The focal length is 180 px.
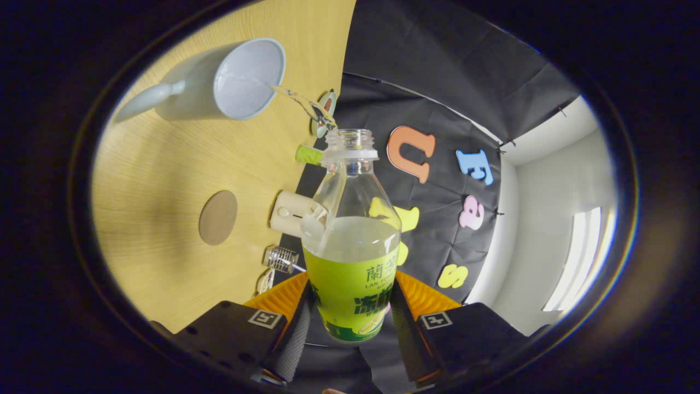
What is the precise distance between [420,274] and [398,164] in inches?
26.90

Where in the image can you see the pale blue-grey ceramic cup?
(229,79)

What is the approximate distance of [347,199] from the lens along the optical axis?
93 mm

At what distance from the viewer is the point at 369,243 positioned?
0.087 m

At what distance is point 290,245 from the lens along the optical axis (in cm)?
71.1

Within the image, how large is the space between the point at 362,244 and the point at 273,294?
73 mm

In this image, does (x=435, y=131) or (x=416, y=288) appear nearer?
(x=416, y=288)

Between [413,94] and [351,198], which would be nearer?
[351,198]

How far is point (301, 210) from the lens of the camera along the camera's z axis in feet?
1.577

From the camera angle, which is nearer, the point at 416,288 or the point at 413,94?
the point at 416,288

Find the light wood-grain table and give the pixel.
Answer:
(164, 219)

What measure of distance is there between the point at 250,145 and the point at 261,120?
0.068 metres

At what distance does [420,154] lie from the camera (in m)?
0.856

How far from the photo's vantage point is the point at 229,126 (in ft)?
0.710

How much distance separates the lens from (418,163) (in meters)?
0.852

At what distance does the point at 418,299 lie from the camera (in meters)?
0.088

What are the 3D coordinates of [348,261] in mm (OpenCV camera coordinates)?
(-3, 36, 85)

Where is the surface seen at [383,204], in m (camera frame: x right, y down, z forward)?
(0.016, 0.002, 0.098)

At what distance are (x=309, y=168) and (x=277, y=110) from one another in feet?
1.307
